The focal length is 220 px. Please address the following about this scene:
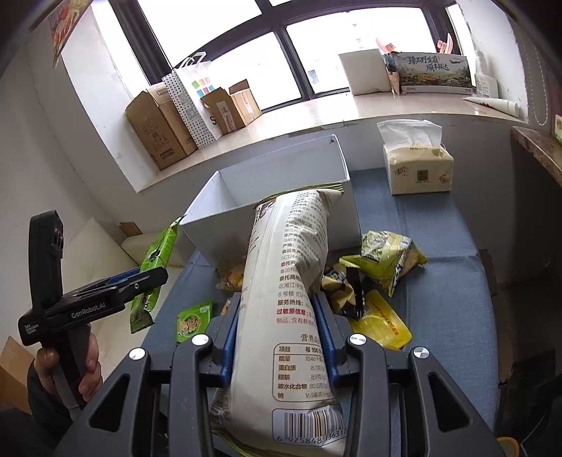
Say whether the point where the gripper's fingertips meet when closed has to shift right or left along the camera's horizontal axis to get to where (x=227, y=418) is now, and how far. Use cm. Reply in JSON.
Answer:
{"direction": "left", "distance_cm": 1.9}

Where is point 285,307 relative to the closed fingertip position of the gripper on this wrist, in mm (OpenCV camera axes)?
(2, -10, -41)

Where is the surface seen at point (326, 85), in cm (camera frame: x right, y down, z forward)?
(23.1, -73.5, 79.2)

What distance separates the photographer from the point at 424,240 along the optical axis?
0.277 m

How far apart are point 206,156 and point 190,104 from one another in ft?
1.051

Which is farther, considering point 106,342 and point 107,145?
point 106,342

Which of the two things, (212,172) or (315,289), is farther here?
(212,172)

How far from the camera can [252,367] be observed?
6.8cm

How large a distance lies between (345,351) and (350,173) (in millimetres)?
499

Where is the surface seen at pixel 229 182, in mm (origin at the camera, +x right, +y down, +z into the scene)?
(-116, -150, 509)

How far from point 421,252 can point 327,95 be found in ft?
2.862

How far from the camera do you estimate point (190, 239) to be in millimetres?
374

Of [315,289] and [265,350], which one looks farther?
[315,289]

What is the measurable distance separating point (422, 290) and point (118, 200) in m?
1.303

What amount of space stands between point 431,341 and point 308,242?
201mm

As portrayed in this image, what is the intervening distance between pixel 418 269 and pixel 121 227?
1.518 metres

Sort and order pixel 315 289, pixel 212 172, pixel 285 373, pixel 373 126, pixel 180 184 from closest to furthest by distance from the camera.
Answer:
pixel 285 373, pixel 315 289, pixel 373 126, pixel 212 172, pixel 180 184

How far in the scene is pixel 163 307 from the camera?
0.396m

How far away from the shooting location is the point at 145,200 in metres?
0.856

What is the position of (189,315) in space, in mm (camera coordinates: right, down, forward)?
(-149, 123, 334)

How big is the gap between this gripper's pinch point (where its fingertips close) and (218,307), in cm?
24.9

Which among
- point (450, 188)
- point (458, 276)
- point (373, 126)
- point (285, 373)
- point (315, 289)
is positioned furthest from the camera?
point (373, 126)

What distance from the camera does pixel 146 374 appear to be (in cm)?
5.3

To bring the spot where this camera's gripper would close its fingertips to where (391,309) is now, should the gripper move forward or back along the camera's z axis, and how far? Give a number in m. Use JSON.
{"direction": "forward", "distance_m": 0.099}

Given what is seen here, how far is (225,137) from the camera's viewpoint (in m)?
0.783

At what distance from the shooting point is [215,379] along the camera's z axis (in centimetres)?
6.2

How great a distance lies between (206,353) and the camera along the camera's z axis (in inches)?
2.77
